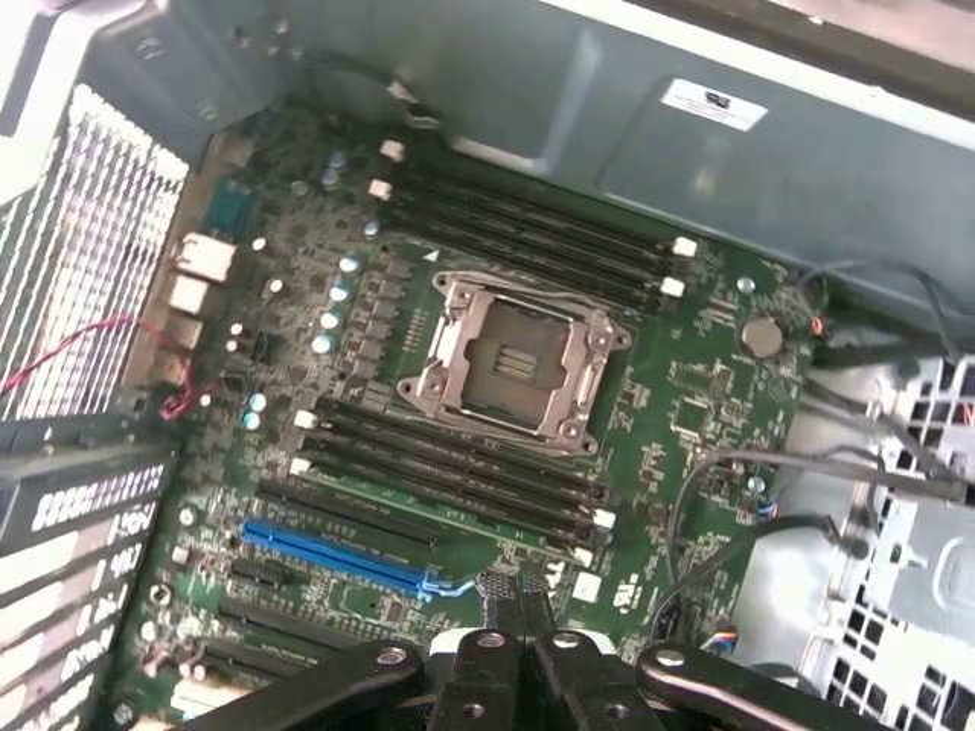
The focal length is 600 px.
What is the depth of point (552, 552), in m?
0.270
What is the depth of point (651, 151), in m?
0.239
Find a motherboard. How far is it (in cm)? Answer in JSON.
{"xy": [482, 364], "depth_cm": 29.5}
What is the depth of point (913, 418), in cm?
31.0
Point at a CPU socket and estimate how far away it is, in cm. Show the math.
Pixel: (520, 354)
Edges: (435, 337), (598, 387)
Apparent size = √((598 − 435)² + (387 − 337)²) = 170 px
Physical size ≈ 8.3 cm
Distance from the camera = focal length × physical size / apparent size = 600 × 8.3 / 170 = 29.3 cm
